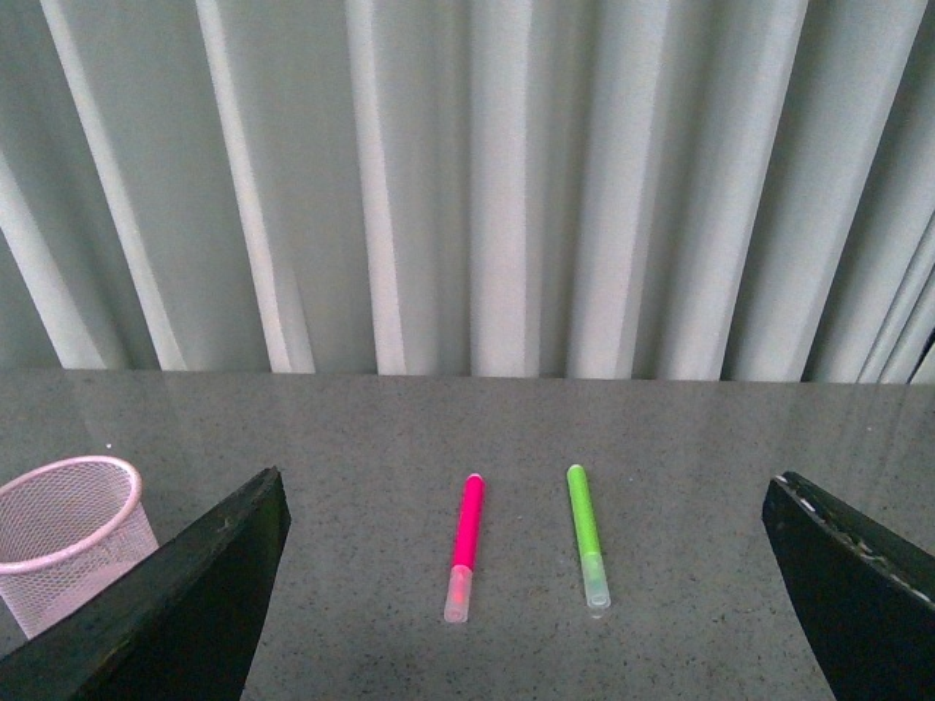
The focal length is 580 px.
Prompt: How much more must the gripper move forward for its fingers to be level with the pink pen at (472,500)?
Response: For the fingertips to be even with the pink pen, the arm must advance 26.7 centimetres.

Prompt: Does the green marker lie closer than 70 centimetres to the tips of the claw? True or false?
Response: true

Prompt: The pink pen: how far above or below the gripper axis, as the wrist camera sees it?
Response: The vertical component of the pink pen's offset from the gripper axis, in the wrist image, is 25.9 centimetres down.

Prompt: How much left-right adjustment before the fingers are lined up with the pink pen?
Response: The TCP must translate sideways to align with the pink pen, by 0.6 centimetres to the left.

